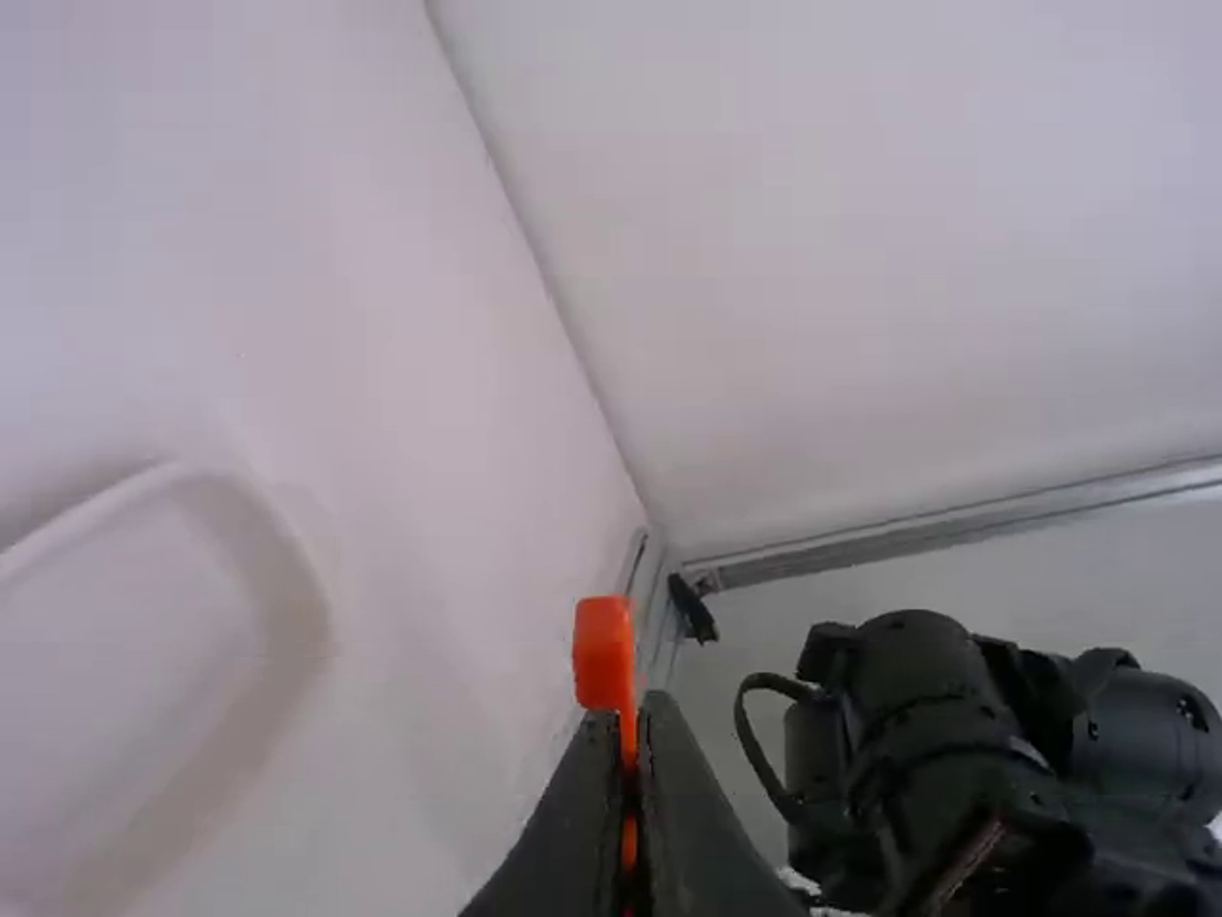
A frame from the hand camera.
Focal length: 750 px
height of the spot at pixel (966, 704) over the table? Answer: Its height is 34.3 cm.
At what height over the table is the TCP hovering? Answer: The drop is 30.4 cm.
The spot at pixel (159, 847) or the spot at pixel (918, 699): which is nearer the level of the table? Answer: It's the spot at pixel (159, 847).
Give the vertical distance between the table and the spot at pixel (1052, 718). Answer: It's 37.1 cm up.
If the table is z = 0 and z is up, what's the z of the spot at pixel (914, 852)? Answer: Its height is 32.0 cm.
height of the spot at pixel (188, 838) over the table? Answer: It's 3.3 cm up.
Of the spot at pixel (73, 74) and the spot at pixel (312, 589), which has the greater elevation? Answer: The spot at pixel (312, 589) is higher.
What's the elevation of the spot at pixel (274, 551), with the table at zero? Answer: It's 2.9 cm up.
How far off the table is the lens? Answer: The camera is at 34.4 cm.
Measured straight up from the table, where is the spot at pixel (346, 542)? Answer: It's 0.0 cm up.
